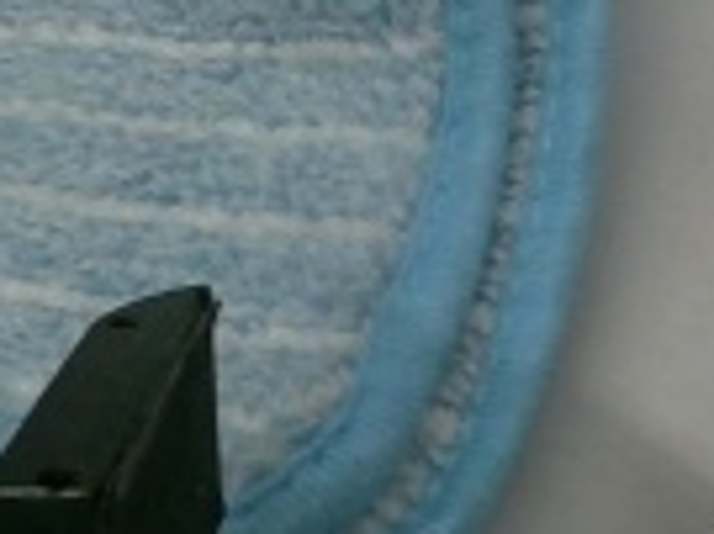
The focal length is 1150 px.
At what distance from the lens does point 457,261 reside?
13.2cm

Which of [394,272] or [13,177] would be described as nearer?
[394,272]

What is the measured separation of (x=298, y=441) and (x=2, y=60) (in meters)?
0.08

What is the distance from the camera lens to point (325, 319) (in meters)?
0.14

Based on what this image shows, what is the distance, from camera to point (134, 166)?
0.507ft

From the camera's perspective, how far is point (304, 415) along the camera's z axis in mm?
130

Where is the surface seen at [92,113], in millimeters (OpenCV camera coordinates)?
(-36, -21, 160)

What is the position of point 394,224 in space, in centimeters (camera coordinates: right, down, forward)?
(0.5, -0.5, 14.0)

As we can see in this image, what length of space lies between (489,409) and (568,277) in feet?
0.06

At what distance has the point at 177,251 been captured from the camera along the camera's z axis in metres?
0.15

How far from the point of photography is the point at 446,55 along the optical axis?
0.14m

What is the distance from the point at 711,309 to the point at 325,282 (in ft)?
0.16

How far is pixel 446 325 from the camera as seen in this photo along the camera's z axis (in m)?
0.13

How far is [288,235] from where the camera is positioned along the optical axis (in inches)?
5.66

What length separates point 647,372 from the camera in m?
0.14

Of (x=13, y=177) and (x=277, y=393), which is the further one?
(x=13, y=177)

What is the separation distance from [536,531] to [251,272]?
1.82 inches

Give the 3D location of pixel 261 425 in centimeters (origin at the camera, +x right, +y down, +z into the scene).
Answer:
(-1.1, 1.8, 12.9)

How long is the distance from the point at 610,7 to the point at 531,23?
32 mm

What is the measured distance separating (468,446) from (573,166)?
0.04 m
